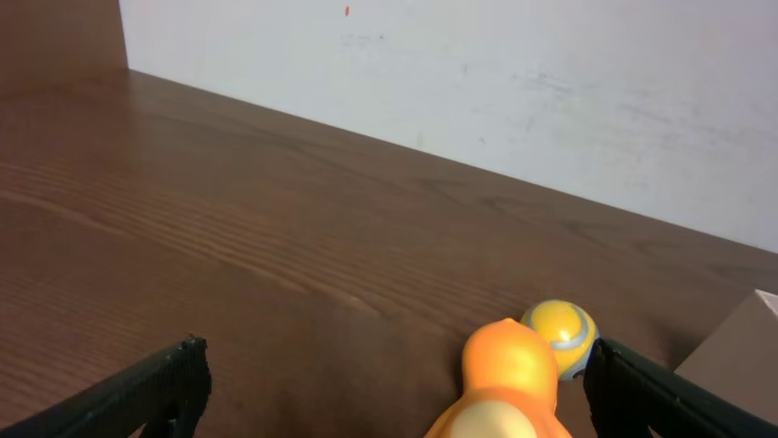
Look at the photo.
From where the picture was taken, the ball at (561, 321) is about 281 millimeters away.
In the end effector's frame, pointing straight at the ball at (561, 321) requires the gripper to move down.
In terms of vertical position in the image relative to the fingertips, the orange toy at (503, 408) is further down.
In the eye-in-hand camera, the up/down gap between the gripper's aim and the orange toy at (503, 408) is 104 millimeters down.
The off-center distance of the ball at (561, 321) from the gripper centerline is 121 millimeters to the right.
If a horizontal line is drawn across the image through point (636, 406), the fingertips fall above it.
